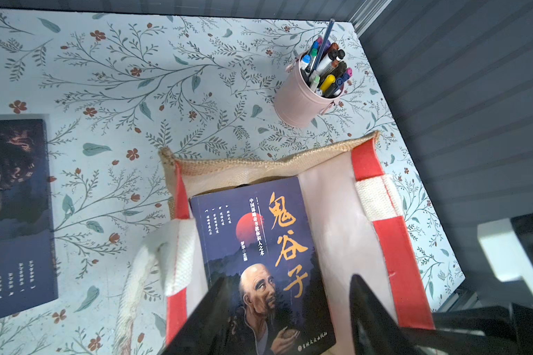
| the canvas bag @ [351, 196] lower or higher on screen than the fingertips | higher |
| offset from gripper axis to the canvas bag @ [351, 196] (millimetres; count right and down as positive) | (65, 55) |
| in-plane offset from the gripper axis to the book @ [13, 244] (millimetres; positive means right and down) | (-307, 114) |
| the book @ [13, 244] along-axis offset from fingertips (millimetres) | 129 |
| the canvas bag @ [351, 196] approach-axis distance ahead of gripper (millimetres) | 132 |
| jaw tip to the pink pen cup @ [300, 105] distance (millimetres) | 349 |
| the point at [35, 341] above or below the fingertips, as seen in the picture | below |
